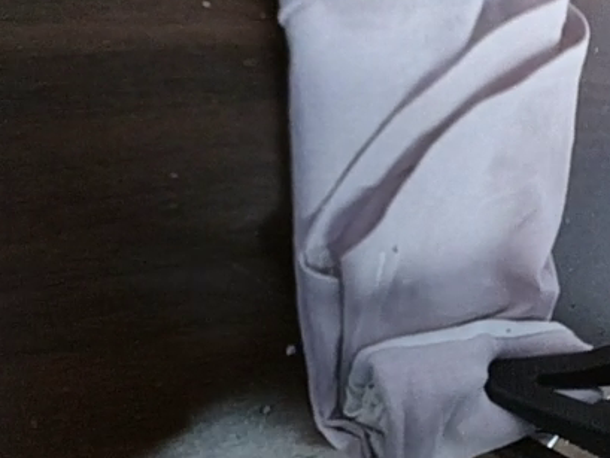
**Question:** Which is farther away in this picture, the spot at 84,79 or the spot at 339,129?
**Answer:** The spot at 339,129 is farther.

**Question:** What distance separates the spot at 84,79 from the spot at 14,321? A rough figure will do.
**Answer:** The distance is about 2 inches.

**Question:** Check whether the distance from the camera to the spot at 2,126 is below 5.2 inches. Answer yes or no.
**Answer:** yes

**Question:** The spot at 225,422 — depth? A rough figure will do.
**Answer:** I'd estimate 5 inches.

